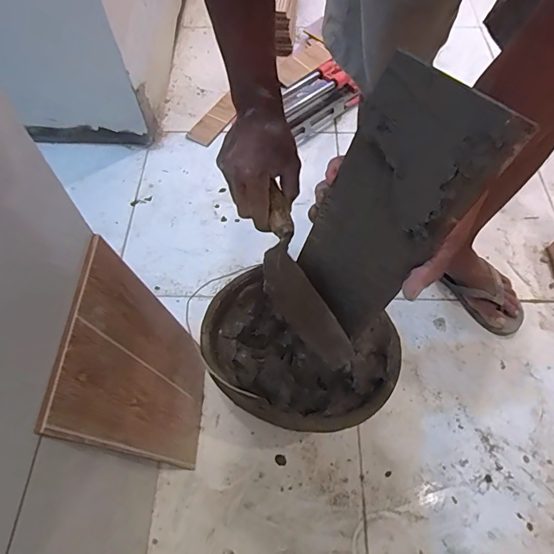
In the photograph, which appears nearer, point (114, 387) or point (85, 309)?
point (85, 309)

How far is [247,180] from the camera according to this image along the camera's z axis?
1.454 feet

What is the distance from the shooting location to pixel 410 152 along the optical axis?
0.920 ft

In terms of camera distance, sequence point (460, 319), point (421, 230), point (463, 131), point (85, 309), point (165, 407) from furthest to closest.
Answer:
point (460, 319) → point (165, 407) → point (85, 309) → point (421, 230) → point (463, 131)

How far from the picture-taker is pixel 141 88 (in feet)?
3.191

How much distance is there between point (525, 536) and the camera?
25.15 inches

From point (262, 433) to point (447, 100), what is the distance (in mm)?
616

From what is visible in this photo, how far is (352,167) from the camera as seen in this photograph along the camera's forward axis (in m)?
0.325

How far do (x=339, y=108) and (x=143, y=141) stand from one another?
540 mm

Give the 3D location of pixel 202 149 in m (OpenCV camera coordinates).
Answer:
(-0.193, -0.332, 1.040)

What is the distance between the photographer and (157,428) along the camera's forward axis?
541 millimetres

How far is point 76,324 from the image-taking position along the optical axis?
0.391m

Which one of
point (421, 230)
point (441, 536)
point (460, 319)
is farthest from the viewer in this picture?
point (460, 319)

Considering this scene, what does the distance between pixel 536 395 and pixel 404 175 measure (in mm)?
665

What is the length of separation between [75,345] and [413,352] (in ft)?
2.033

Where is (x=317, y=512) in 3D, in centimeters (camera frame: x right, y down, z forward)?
(6.6, 38.5, 65.4)

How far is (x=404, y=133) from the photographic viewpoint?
0.277 meters

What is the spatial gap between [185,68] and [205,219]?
1.931ft

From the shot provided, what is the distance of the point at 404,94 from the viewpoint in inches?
10.50

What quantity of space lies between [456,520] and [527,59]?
2.185 feet

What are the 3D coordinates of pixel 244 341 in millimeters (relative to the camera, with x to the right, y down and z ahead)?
(-53, 105, 649)

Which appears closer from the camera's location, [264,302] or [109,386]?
[109,386]

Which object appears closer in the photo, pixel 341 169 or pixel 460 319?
pixel 341 169
